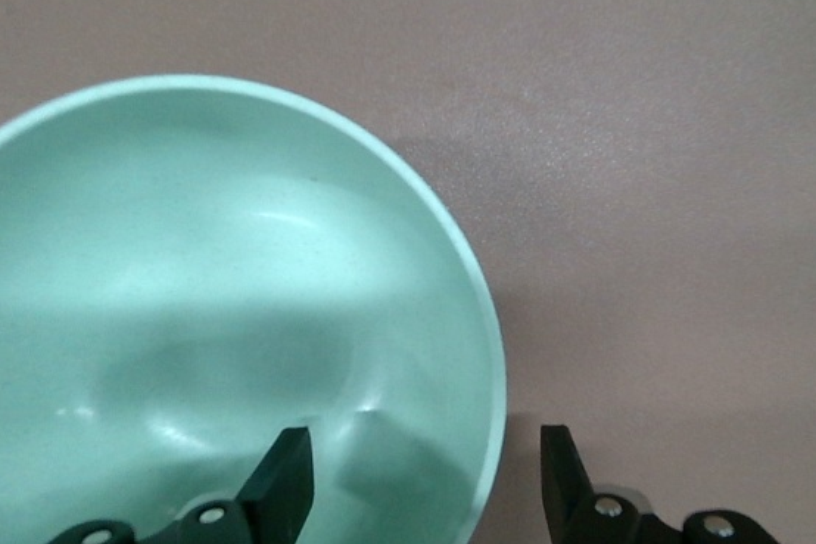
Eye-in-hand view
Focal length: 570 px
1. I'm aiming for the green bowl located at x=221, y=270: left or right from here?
left
